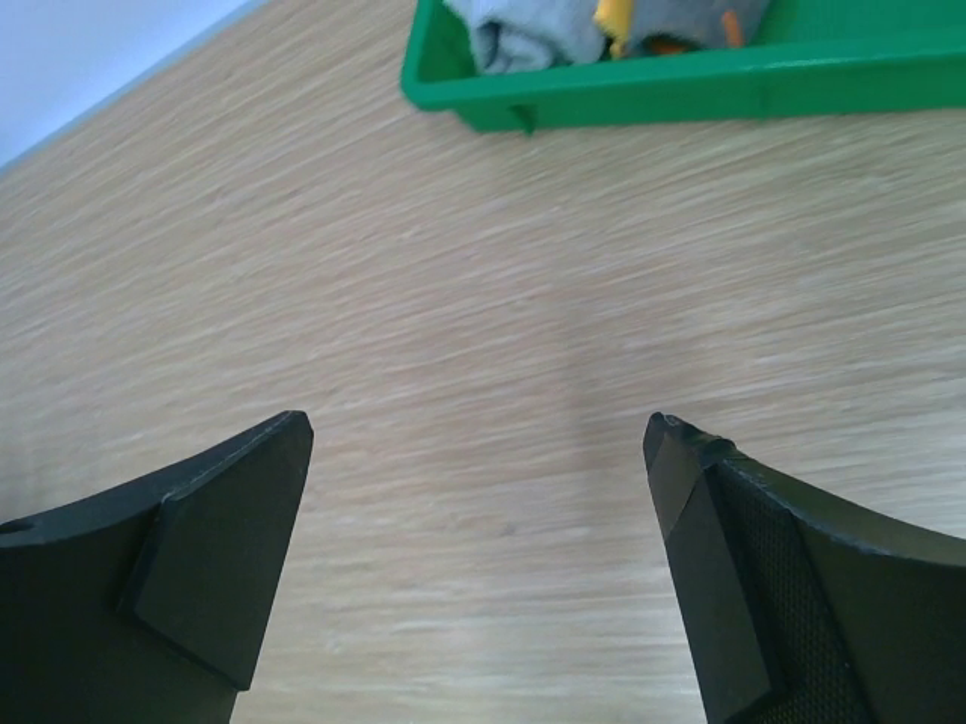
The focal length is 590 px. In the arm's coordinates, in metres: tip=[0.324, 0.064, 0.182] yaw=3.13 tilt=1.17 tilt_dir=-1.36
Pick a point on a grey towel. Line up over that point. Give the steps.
Grey towel: at (518, 36)
Going straight down, the gripper lands at: (638, 470)
Offset right in the picture ≈ -0.034 m
Offset up in the picture ≈ 0.220 m
Picture right, in the arm's axes = (cos(yaw), sin(yaw)) = (cos(3.13), sin(3.13)) = (-1.000, 0.012)
Picture up, in the arm's axes = (-sin(yaw), cos(yaw)) = (-0.012, -1.000)
Move = offset right × picture right + offset up × picture up = -0.034 × (-1.000, 0.012) + 0.220 × (-0.012, -1.000) = (0.031, -0.220) m
New position = tip + move = (0.324, 0.064) + (0.031, -0.220) = (0.355, -0.156) m
Length of the move = √(0.031² + (-0.220)²) = 0.222 m
Lined up already (within 0.02 m)? 0.222 ≥ 0.02, so no
